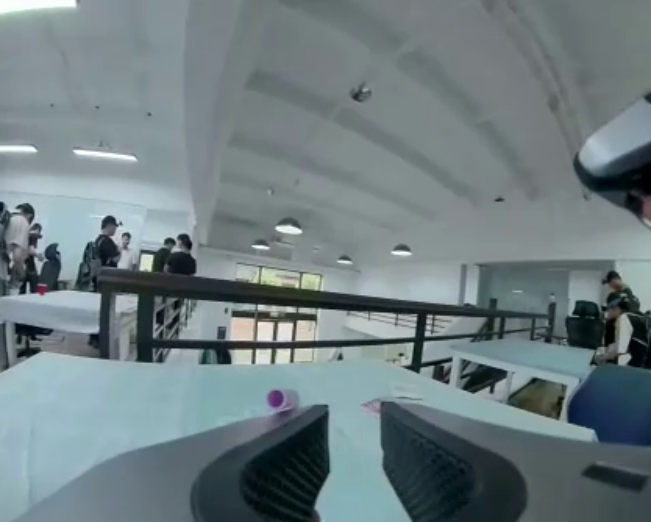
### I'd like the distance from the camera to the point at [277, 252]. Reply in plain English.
The camera is separated from the point at [277, 252] by 6.52 m.

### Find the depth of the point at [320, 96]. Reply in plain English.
The camera sees the point at [320, 96] at a depth of 2.99 m.

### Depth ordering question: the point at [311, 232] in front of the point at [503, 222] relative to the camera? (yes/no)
No.

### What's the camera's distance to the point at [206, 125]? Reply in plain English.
The scene depth at the point at [206, 125] is 1.64 m.

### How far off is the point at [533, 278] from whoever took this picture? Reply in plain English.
From the viewpoint of this photo, the point at [533, 278] is 4.76 m away.

